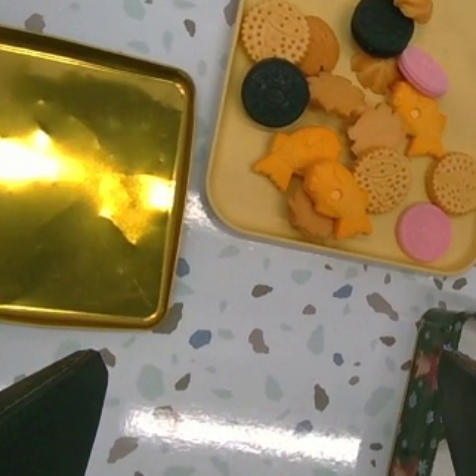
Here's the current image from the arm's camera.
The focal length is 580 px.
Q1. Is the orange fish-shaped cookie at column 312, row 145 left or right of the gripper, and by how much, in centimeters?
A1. Right by 1.8 centimeters.

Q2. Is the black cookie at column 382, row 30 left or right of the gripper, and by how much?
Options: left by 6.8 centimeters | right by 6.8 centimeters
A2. right by 6.8 centimeters

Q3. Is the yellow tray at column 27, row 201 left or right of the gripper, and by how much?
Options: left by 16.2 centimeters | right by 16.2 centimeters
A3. left by 16.2 centimeters

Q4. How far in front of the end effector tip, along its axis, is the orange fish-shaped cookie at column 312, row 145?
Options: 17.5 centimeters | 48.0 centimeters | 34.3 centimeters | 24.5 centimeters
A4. 24.5 centimeters

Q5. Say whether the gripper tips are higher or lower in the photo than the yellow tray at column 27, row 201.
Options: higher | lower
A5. lower

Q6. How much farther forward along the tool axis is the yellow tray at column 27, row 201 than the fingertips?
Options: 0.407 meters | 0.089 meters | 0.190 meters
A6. 0.190 meters

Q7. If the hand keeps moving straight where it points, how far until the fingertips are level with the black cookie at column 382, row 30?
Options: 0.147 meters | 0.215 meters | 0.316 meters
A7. 0.316 meters

